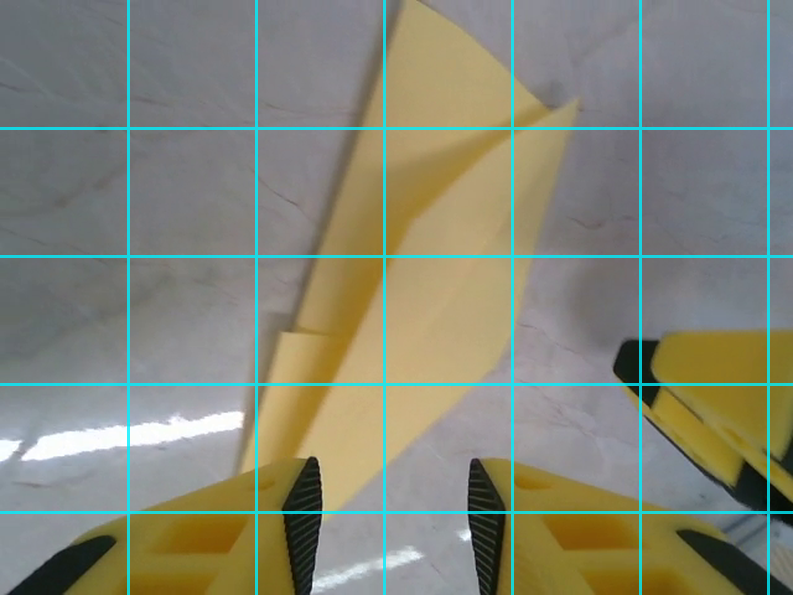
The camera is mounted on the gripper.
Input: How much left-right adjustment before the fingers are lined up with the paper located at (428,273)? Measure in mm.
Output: right: 13 mm
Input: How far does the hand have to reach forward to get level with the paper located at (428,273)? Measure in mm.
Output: 90 mm
